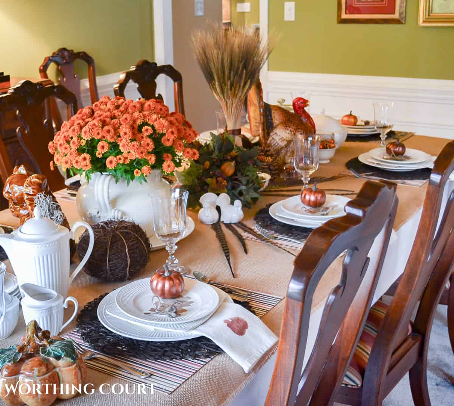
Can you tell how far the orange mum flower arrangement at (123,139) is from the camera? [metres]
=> 2.13
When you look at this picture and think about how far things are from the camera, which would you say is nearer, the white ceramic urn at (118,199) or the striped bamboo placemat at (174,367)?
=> striped bamboo placemat
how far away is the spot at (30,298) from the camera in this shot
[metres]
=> 1.76
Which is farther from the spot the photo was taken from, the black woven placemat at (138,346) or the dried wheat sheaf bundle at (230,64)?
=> dried wheat sheaf bundle
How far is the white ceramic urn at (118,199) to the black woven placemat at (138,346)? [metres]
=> 0.58
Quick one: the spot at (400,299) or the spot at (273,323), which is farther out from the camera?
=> spot at (400,299)
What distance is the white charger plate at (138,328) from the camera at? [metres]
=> 1.80
